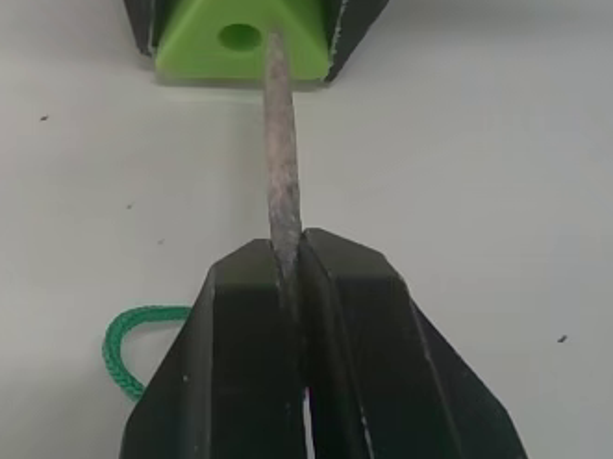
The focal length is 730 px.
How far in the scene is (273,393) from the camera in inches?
2.55

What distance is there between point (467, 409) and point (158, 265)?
6.2cm

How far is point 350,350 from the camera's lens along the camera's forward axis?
2.72 inches

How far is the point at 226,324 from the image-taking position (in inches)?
2.81

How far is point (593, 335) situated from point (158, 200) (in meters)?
0.073

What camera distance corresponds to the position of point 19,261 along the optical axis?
0.113m

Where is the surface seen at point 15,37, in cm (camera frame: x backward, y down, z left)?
(-12.9, -3.6, 5.4)

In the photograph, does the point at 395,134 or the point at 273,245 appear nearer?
the point at 273,245

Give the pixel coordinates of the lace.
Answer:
(276, 148)

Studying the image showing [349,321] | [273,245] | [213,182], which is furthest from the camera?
[213,182]

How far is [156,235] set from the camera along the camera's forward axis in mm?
117

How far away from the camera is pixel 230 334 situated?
0.231 feet

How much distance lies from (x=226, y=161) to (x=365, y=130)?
25 mm

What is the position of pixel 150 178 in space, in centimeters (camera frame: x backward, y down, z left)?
(-12.1, -0.9, 2.6)

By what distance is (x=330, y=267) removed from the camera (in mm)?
81

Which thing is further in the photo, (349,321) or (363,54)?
(363,54)

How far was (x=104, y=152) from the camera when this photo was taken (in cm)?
12.2

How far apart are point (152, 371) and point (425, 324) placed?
2.00 inches
